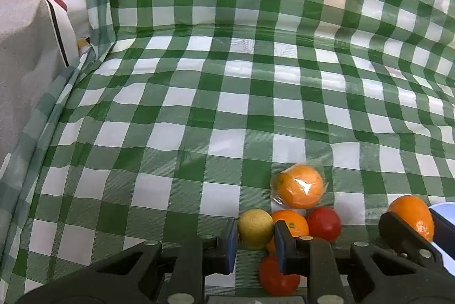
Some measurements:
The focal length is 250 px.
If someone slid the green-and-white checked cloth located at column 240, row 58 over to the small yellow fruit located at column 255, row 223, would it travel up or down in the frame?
Down.
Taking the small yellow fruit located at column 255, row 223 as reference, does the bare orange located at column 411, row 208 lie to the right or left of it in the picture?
Right.
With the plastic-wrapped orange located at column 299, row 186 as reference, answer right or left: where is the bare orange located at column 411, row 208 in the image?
Right.
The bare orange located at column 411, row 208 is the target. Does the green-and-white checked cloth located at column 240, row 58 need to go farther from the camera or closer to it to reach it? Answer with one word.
Closer.
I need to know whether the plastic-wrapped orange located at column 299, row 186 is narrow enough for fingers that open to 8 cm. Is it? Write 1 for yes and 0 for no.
1
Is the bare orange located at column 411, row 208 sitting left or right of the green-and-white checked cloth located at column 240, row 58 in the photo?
Right.
